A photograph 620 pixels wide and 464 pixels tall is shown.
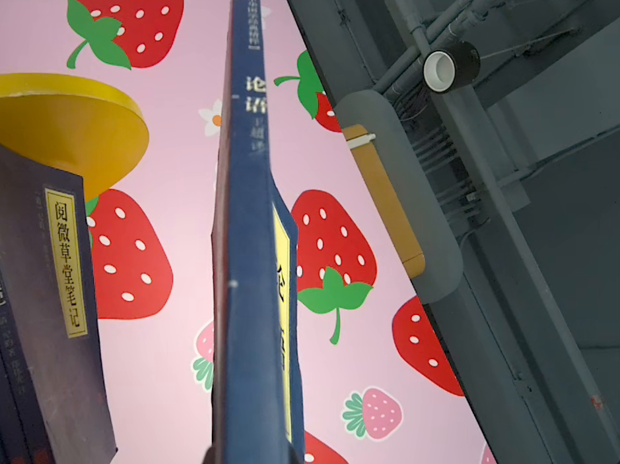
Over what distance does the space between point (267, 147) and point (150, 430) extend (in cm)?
54.6

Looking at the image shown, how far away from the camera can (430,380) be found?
0.726 meters

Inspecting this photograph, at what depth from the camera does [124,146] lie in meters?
0.307

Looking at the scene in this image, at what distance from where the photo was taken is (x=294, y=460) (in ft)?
0.278

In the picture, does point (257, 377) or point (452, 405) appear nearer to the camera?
point (257, 377)

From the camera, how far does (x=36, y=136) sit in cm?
24.0

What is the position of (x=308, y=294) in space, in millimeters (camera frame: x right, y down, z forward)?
(-8, 87, 678)

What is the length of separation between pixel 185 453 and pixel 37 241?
1.320 ft

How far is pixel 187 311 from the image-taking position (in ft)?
1.952

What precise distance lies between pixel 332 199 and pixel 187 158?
245mm

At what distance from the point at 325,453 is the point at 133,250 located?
0.371 m

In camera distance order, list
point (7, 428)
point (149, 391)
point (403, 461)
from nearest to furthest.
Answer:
point (7, 428)
point (149, 391)
point (403, 461)

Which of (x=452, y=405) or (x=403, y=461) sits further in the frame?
(x=452, y=405)

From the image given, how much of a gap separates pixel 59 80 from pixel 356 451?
1.947ft

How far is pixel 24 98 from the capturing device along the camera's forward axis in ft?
0.667

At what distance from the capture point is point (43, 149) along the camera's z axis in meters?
0.255

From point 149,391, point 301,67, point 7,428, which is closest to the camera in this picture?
point 7,428

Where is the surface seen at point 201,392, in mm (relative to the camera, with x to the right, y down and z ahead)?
(-146, 198, 577)

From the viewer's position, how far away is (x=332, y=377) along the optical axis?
65.8 centimetres

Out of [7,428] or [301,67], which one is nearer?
[7,428]

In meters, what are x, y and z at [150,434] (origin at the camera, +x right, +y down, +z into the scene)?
(-0.202, 0.237, 0.539)

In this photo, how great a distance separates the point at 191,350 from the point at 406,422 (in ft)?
1.101

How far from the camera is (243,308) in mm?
71
